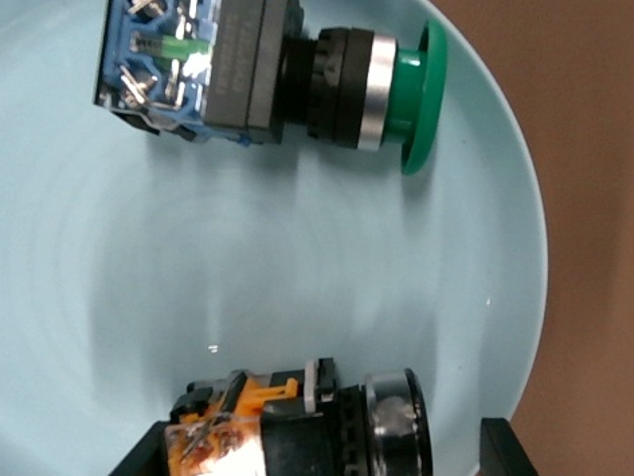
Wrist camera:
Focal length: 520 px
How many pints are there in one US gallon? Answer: Eight pints
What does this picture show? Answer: Two push-button switches, one with a green mushroom-shaped head, lie on a pale blue plate on a brown surface, with dark gripper tips at the bottom edge.
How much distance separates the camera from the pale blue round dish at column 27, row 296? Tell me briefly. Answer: Close to 15.4 centimeters.
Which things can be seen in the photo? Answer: Two push-button switches, a plate, gripper tips, a brown surface
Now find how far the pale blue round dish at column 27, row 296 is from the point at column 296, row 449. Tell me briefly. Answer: Around 8.8 centimeters.
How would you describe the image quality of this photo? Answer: The image is somewhat soft and grainy, with soft shadows on the plate.
